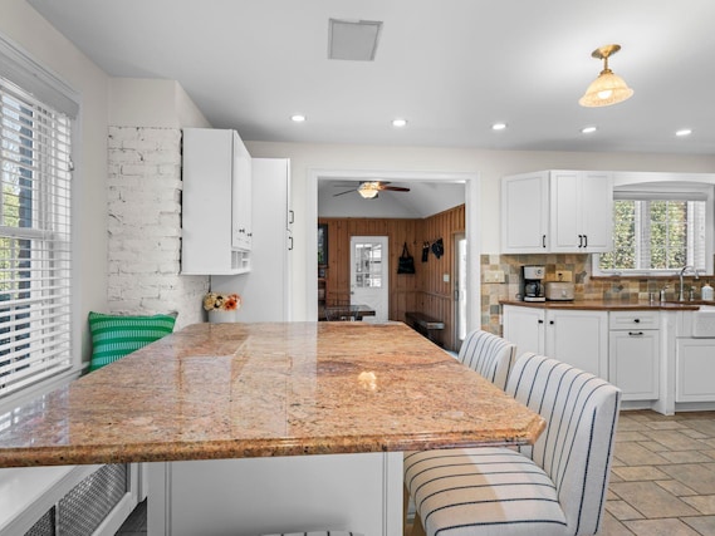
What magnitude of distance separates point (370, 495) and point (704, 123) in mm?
4249

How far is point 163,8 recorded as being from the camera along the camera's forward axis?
2.06 metres

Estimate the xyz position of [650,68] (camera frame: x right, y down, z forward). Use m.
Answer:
(1.72, -1.18, 2.69)

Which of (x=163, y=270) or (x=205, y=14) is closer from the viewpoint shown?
(x=205, y=14)

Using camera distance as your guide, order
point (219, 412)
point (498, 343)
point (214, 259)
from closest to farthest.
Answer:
point (219, 412)
point (498, 343)
point (214, 259)

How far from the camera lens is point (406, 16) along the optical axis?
2.13m

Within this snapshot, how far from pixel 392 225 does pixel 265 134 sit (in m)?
5.08

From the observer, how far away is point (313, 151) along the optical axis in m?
4.36

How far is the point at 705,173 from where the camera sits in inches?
181

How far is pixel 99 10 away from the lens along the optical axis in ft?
6.80

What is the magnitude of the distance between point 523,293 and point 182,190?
3383mm

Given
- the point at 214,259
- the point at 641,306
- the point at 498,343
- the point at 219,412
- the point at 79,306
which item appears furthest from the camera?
the point at 641,306

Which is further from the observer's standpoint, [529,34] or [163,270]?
[163,270]

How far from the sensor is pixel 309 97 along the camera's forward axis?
3.15m

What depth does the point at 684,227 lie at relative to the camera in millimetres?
4849

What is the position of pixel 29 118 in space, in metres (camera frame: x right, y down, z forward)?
(-1.46, -0.67, 2.02)

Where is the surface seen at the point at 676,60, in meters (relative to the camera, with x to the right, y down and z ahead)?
(1.81, -1.17, 2.59)

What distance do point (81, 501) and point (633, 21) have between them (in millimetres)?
3210

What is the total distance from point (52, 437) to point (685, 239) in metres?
5.73

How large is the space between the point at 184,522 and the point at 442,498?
2.30 feet

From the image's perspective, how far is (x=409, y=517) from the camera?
2.35 meters

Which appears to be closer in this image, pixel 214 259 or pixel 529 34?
pixel 529 34

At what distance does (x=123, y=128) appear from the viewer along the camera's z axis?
277cm
